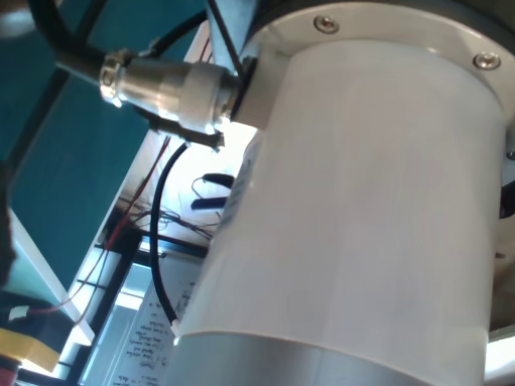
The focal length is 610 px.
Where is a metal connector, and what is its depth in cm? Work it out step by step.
Location: (188, 94)
Edges: (160, 116), (175, 62)
Apparent size = sqrt((175 - 160)**2 + (116 - 62)**2) = 56 px
Real size ~ 2.0 cm
Distance from the camera = focal length * real size / apparent size = 610 * 2.0 / 56 = 21.8 cm
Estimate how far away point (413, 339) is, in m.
0.153
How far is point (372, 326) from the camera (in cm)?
15.0
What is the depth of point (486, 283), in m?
0.181
